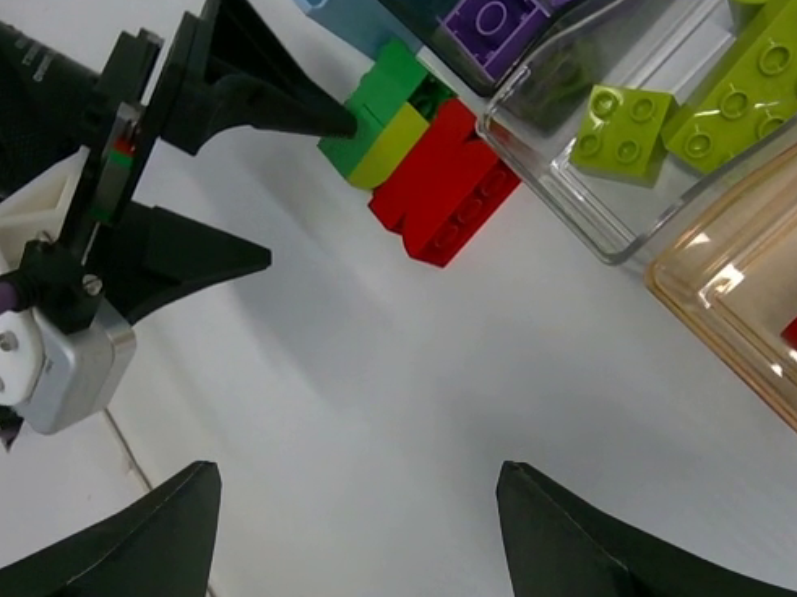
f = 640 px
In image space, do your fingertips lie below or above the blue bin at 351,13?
below
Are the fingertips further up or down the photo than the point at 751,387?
down
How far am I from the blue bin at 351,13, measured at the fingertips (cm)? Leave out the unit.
23.1
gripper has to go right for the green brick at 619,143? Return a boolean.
true
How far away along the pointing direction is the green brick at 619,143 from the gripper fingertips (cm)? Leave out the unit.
15.1
